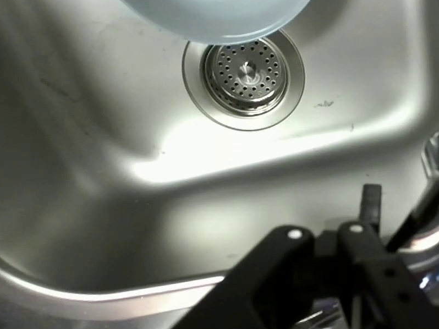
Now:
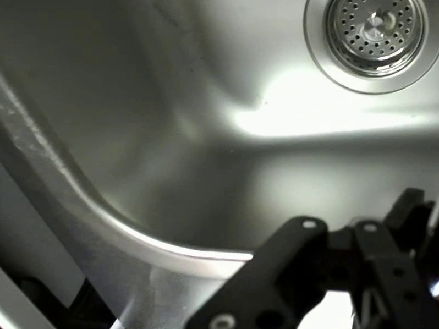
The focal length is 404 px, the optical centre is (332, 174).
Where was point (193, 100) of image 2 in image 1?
[92, 161]
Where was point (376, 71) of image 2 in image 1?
[256, 111]
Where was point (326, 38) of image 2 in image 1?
[207, 89]
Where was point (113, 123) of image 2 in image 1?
[9, 191]
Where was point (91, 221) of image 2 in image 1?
out of view
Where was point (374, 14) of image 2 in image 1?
[246, 64]
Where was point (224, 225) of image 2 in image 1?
[132, 267]
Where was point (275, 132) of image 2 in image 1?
[177, 178]
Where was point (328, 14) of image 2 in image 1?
[204, 69]
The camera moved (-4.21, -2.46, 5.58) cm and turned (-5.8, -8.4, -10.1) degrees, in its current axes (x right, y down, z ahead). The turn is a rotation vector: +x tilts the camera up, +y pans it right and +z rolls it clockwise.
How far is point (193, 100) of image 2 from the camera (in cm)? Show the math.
Same point in image 1: (92, 161)
Lens distortion: small
Without the rotation = (92, 161) rotated by (5.8, 8.4, 10.1) degrees = (172, 88)
Disparity in x = 172 - 193 = -21 px
Pixels from centre = 172 - 332 = -160 px
Depth = (focal length * move right - pixels from centre * move ahead) / disparity = (404 * (-4.21) - (-160) * 5.58) / (-21) = (-1700.84 - (-892.8)) / (-21) = -808.04 / (-21) = 38.5 cm
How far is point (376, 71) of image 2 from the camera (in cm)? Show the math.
Same point in image 1: (256, 111)
Lens distortion: small
Without the rotation = (256, 111) rotated by (5.8, 8.4, 10.1) degrees = (331, 62)
Disparity in x = 331 - 376 = -45 px
Pixels from centre = 331 - 332 = -1 px
Depth = (focal length * move right - pixels from centre * move ahead) / disparity = (404 * (-4.21) - (-1) * 5.58) / (-45) = (-1700.84 - (-5.58)) / (-45) = -1695.26 / (-45) = 37.7 cm
